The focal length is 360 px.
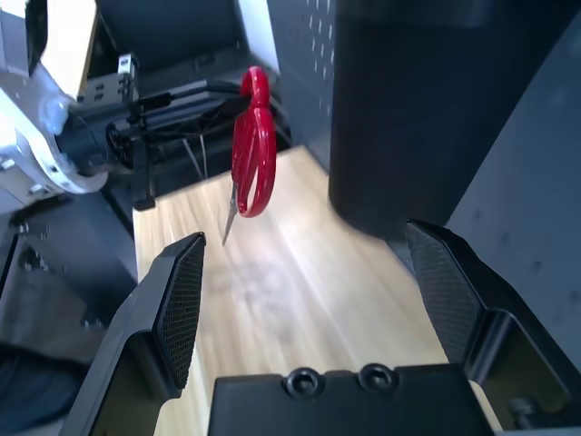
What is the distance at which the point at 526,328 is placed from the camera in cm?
7.4

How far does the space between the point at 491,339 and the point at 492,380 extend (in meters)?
0.011

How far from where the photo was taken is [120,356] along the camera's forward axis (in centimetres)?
7.4

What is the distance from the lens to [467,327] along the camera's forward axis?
86mm

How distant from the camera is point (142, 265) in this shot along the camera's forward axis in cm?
43.9

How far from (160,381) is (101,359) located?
0.020 m

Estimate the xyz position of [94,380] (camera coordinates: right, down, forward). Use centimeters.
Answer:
(-3.8, 3.2, 7.0)

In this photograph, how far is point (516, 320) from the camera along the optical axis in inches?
2.99

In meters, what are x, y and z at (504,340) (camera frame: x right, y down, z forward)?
(0.049, 0.028, 0.080)

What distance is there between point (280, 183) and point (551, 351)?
44.6 centimetres

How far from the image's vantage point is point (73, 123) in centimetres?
22.7

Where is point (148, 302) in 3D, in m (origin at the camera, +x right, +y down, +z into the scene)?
(-0.034, 0.021, 0.088)

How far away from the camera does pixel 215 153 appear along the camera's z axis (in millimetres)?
792

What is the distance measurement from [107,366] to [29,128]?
0.649ft

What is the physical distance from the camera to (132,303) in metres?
0.088

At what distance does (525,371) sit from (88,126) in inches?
9.89

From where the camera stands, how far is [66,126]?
0.227 metres
